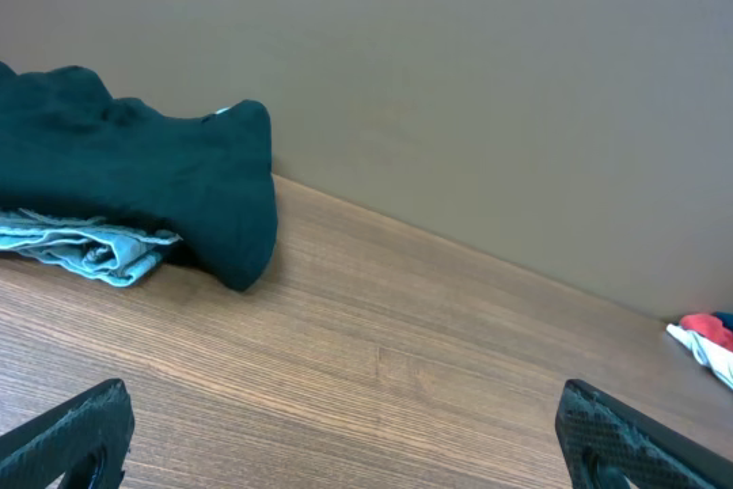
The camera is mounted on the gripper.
Operator: Are the gripper fingertips closer than 20 cm to the dark garment at (63, 151)? Reply YES or NO.
Robot: NO.
Operator: The gripper tips — how far from the blue fabric at (110, 253)?
Robot: 30.0 cm from the fingertips.
